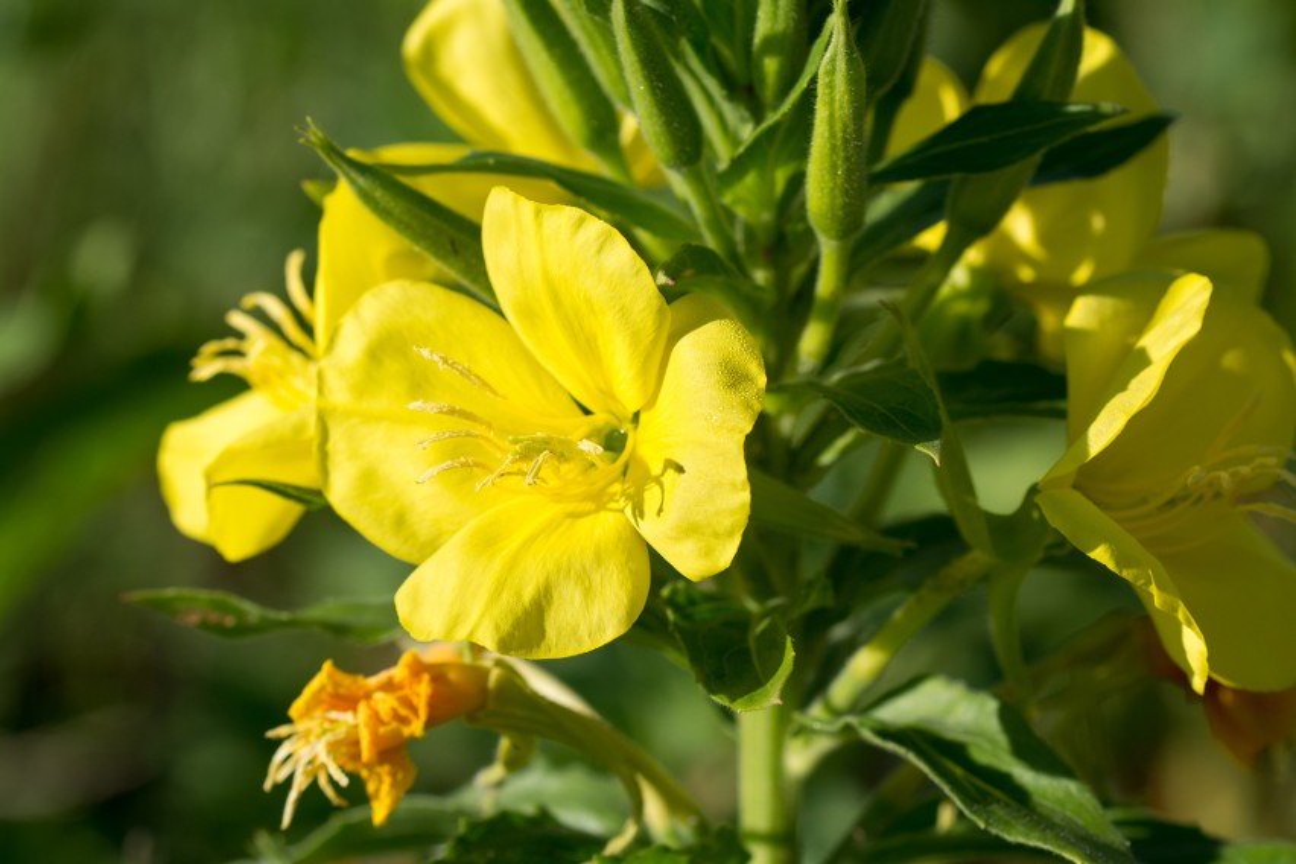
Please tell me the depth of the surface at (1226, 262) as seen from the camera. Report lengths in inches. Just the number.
10.3
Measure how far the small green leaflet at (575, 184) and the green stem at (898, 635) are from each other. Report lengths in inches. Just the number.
2.4
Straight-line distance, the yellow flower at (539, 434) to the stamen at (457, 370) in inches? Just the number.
0.4
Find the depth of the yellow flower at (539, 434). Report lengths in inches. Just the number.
9.2
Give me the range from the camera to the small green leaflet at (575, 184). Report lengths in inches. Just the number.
9.6
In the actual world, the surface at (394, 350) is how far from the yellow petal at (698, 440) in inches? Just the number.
1.4
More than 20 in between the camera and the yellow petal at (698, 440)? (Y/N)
N.
